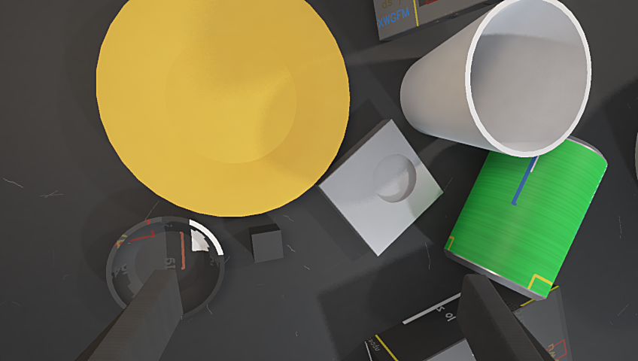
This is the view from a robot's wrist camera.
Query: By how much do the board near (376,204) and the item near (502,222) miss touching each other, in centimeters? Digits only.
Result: 2.0
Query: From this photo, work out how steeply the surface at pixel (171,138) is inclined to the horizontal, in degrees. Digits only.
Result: 28
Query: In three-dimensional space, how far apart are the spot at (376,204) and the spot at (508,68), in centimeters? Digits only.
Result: 13.1
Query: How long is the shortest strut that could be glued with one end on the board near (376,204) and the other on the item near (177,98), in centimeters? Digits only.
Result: 0.7
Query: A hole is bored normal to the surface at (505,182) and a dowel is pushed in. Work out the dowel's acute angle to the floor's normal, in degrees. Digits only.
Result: 72
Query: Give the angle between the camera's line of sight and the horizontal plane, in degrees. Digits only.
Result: 72
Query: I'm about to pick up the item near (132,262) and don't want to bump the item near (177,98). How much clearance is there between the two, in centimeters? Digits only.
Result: 0.8
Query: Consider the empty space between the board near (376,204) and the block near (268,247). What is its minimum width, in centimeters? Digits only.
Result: 3.9
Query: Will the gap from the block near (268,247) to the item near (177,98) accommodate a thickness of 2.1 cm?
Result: Nope
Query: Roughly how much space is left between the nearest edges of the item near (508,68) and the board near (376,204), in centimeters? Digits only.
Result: 1.4
